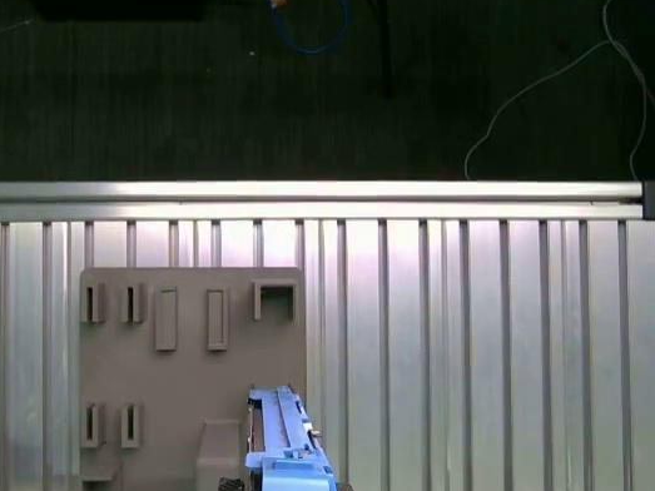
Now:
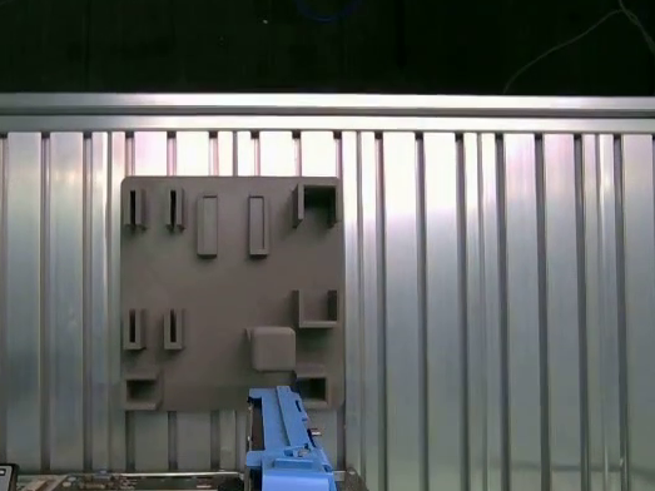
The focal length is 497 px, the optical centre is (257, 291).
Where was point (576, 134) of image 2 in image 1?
[541, 220]
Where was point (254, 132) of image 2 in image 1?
[215, 221]
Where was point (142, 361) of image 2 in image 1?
[101, 456]
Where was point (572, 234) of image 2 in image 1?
[537, 321]
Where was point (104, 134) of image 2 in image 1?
[63, 224]
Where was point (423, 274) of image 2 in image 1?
[386, 363]
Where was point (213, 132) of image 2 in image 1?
[173, 221]
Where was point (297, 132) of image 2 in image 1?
[258, 220]
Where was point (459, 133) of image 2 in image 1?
[422, 220]
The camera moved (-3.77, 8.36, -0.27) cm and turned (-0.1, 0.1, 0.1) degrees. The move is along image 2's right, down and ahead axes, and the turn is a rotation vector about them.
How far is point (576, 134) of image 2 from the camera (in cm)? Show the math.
Match in image 1: (541, 220)
Lens distortion: small
With the camera's turn undone = (541, 220) rotated by (0.1, -0.1, -0.1) degrees = (540, 219)
Parallax in y = 219 - 134 = 85 px
Pixels from centre = 219 - 291 = -72 px
Depth = (focal length * move down - pixels from centre * move ahead) / parallax = (497 * 8.36 - (-72) * (-0.27)) / 85 = (4154.92 - 19.44) / 85 = 4135.48 / 85 = 48.7 cm
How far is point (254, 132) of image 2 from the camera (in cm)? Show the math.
Match in image 1: (215, 221)
Lens distortion: small
With the camera's turn undone = (215, 221) rotated by (0.1, -0.1, -0.1) degrees = (214, 220)
Parallax in y = 220 - 132 = 88 px
Pixels from centre = 220 - 291 = -71 px
Depth = (focal length * move down - pixels from centre * move ahead) / parallax = (497 * 8.36 - (-71) * (-0.27)) / 88 = (4154.92 - 19.17) / 88 = 4135.75 / 88 = 47.0 cm
